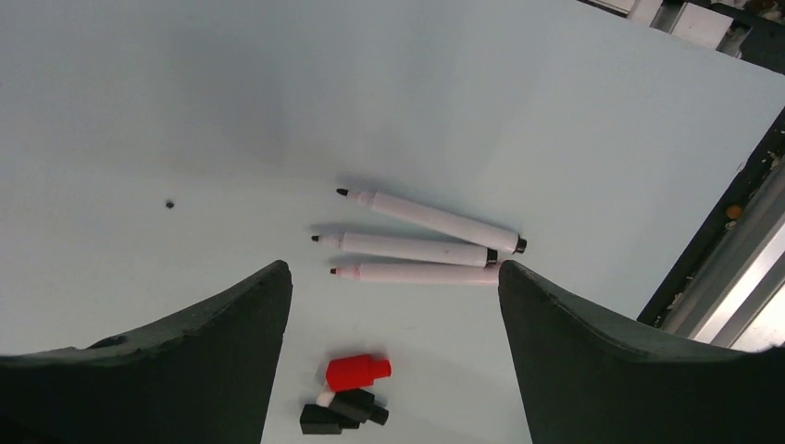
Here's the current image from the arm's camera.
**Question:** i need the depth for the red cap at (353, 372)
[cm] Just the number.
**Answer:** 21.2

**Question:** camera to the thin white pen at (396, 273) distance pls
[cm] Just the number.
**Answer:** 19.7

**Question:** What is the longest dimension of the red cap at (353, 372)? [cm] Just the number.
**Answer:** 3.5

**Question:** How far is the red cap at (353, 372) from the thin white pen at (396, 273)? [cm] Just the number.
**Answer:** 6.1

